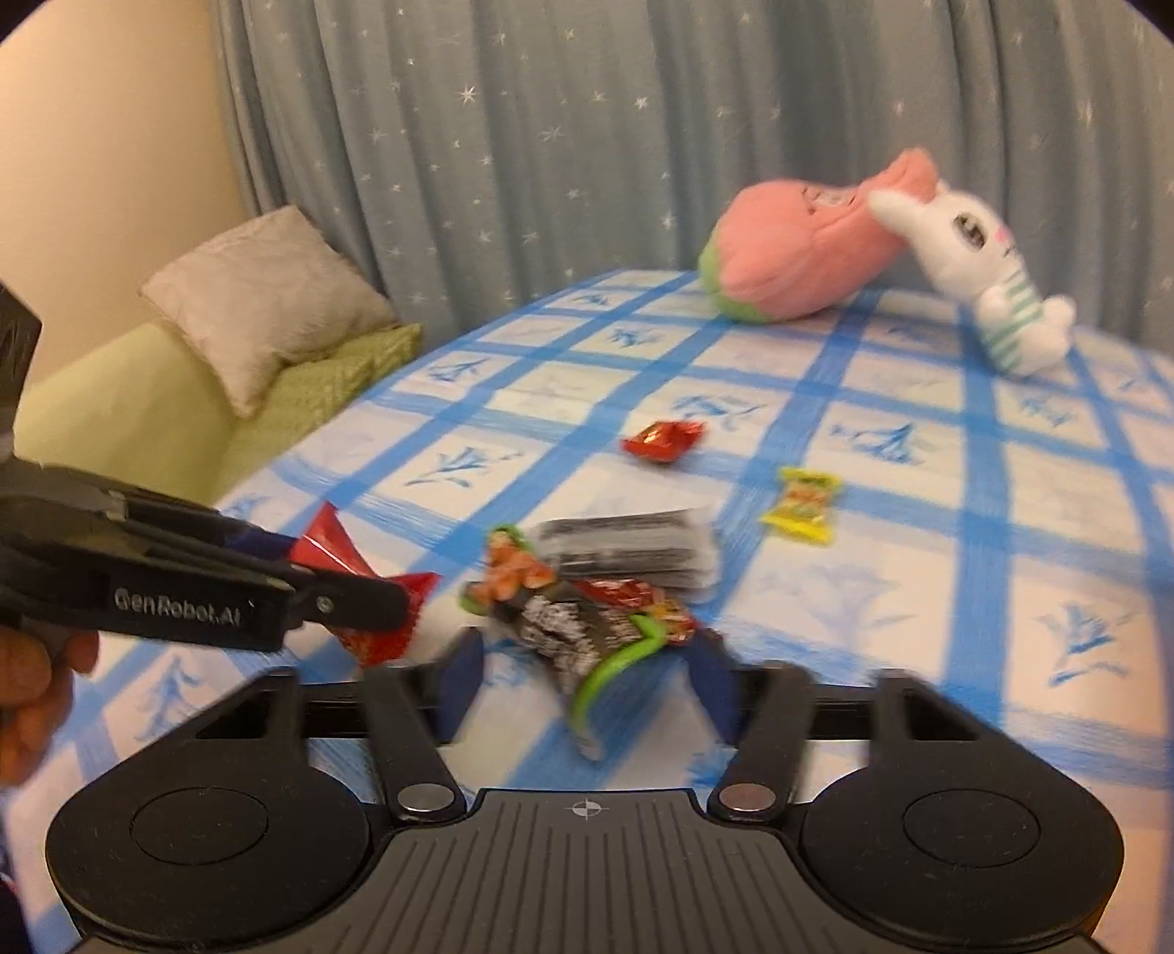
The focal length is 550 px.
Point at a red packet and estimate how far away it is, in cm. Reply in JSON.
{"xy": [662, 442], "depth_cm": 29.3}
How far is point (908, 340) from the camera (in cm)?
40.2
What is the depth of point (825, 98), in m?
0.516
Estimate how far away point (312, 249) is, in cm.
100.8
